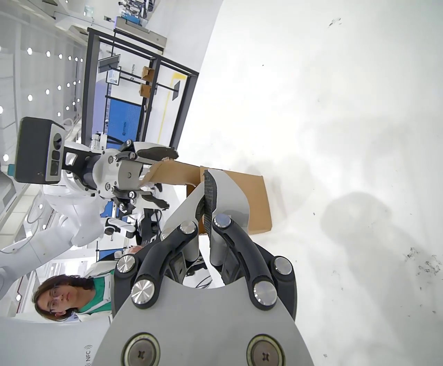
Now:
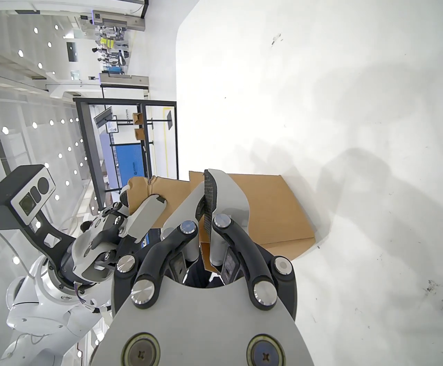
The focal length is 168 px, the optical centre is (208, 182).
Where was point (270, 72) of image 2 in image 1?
[319, 50]
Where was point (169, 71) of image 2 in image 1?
[190, 40]
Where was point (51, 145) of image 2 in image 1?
[41, 77]
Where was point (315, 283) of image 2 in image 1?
[302, 246]
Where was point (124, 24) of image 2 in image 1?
out of view
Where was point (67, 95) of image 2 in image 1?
[73, 30]
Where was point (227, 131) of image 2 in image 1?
[253, 99]
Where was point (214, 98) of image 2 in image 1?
[249, 65]
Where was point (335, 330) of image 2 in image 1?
[310, 289]
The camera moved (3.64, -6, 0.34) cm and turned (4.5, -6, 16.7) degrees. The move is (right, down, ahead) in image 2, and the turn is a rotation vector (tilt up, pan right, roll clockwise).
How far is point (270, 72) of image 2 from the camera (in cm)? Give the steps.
Same point in image 1: (319, 50)
Lens distortion: too large to triangulate
Depth by eye ≈ 19.0 cm
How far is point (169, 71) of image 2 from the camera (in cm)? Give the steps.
Same point in image 1: (190, 40)
Lens distortion: too large to triangulate
Depth by eye ≈ 246.5 cm
